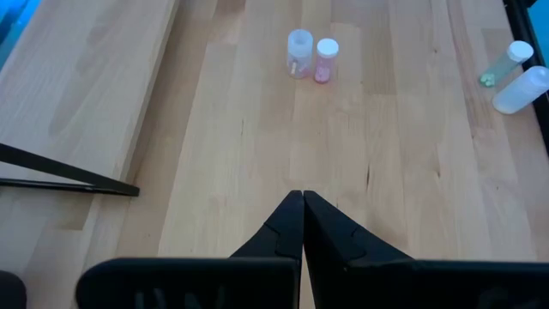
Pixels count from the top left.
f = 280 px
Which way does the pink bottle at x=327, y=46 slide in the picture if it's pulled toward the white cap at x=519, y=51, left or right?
right

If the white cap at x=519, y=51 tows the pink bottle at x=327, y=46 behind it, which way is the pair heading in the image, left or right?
right

